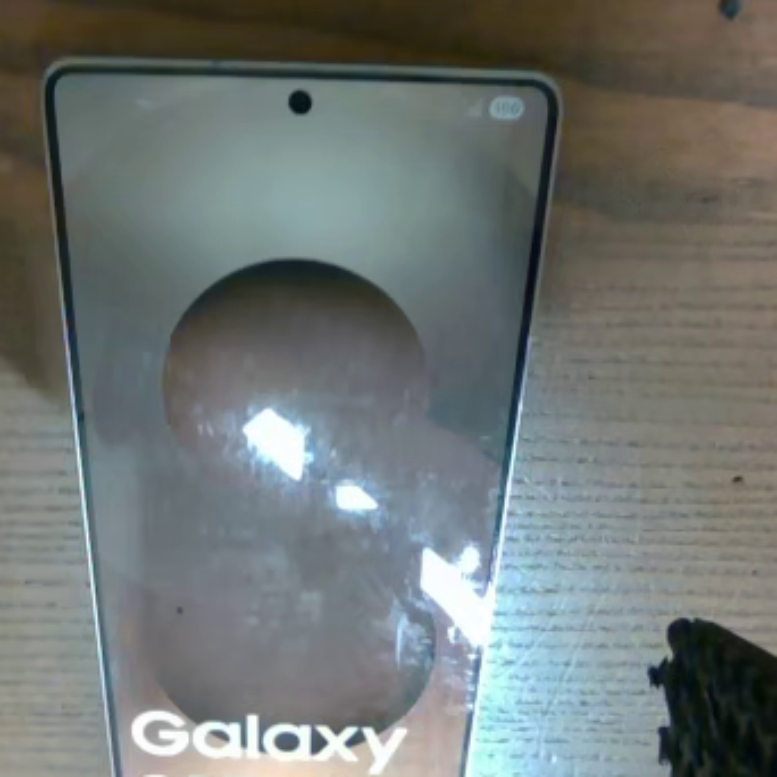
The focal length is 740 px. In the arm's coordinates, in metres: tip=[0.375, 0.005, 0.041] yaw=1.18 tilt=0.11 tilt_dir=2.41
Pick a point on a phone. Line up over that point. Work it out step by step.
Phone: at (298, 421)
Going straight down, the gripper lands at: (308, 506)
Offset right in the image ≈ -0.002 m
Offset up in the image ≈ 0.018 m
Image right, in the arm's axes = (cos(yaw), sin(yaw)) = (cos(1.18), sin(1.18)) = (0.381, 0.925)
Image up, in the arm's axes = (-sin(yaw), cos(yaw)) = (-0.925, 0.381)
Move = offset right × image right + offset up × image up = -0.002 × (0.381, 0.925) + 0.018 × (-0.925, 0.381) = (-0.017, 0.005) m
Goal = tip + move = (0.375, 0.005) + (-0.017, 0.005) = (0.358, 0.010) m
Length of the move = √((-0.017)² + 0.005²) = 0.018 m
Lined up before the move (within 0.02 m)? 0.018 < 0.02, so yes
